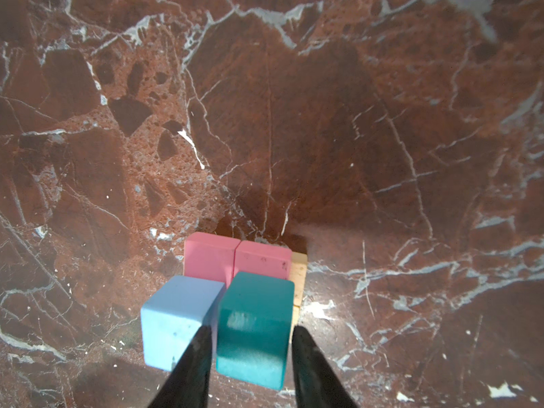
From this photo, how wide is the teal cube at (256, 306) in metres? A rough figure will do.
0.03 metres
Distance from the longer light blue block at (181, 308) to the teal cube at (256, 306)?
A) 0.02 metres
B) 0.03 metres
B)
